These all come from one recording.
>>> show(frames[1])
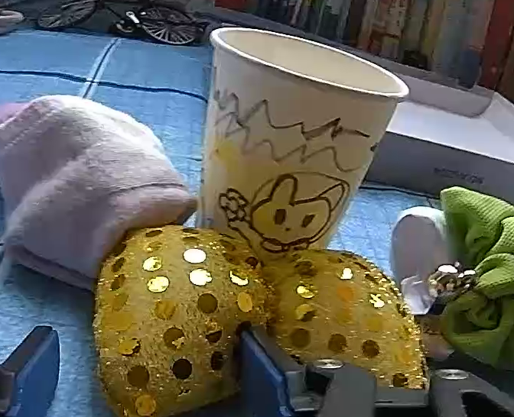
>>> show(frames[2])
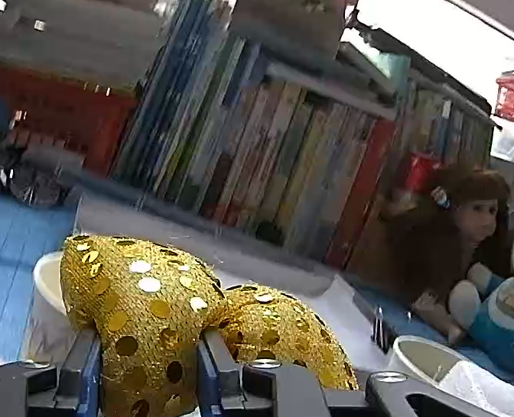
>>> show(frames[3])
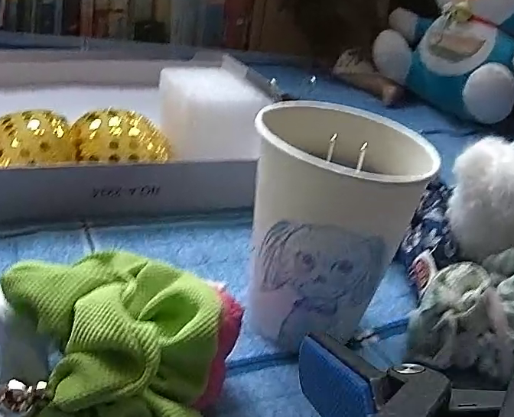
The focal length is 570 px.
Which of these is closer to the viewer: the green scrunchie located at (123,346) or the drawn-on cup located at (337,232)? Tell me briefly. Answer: The green scrunchie, by the look of it.
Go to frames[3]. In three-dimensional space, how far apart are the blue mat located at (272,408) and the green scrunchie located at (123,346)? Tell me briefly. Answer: The distance is about 8.0 centimeters.
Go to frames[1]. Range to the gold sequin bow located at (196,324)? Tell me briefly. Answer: Around 15.2 centimeters.
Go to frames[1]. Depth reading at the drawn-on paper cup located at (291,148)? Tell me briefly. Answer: Approximately 19.0 centimeters.
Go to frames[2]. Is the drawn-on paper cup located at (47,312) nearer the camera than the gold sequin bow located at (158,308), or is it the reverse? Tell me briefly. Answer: Looks like the gold sequin bow.
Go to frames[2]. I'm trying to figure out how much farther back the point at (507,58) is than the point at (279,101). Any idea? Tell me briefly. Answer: Estimated 24.1 centimeters.
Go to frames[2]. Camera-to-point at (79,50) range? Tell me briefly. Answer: That's 61.8 centimeters.
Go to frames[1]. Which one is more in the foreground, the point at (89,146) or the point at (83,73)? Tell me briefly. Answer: That's the point at (89,146).
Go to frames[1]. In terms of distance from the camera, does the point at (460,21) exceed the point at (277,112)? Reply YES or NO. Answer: YES
